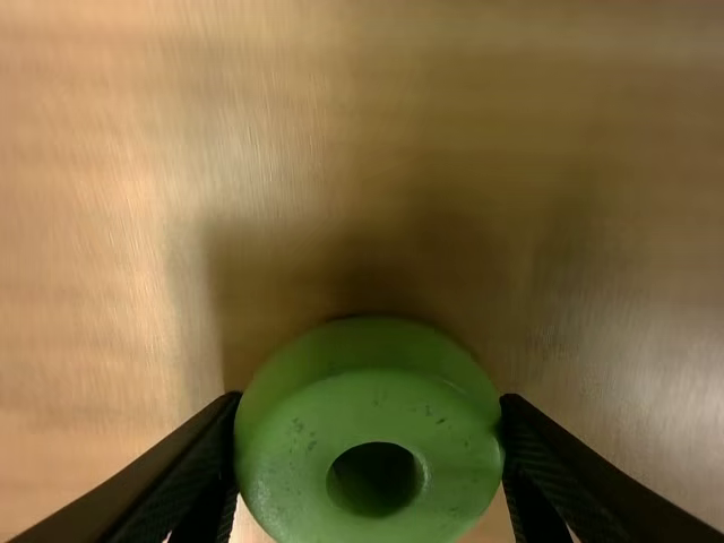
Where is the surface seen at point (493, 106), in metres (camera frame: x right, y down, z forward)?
(0.023, -0.029, 0.078)

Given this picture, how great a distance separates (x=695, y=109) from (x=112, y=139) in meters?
0.104

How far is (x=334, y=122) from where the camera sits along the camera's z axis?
7.6 centimetres

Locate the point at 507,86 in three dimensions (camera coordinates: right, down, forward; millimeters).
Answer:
(25, -32, 77)

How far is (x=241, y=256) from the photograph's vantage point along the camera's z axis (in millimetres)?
84

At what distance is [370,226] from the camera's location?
0.084 meters

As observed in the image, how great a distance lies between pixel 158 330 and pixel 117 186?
29 millimetres

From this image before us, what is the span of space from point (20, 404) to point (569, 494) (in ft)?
0.344

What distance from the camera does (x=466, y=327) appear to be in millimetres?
93

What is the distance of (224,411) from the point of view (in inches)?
3.21

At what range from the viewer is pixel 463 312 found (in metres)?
0.092

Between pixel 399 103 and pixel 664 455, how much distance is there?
109mm

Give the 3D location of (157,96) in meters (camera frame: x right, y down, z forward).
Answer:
(-0.034, -0.029, 0.073)

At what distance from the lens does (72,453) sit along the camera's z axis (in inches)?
3.81

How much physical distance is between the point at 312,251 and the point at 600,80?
0.197ft

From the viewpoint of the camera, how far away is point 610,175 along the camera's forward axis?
3.30 inches

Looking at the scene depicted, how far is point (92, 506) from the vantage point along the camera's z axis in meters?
0.056

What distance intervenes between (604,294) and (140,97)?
0.096 m
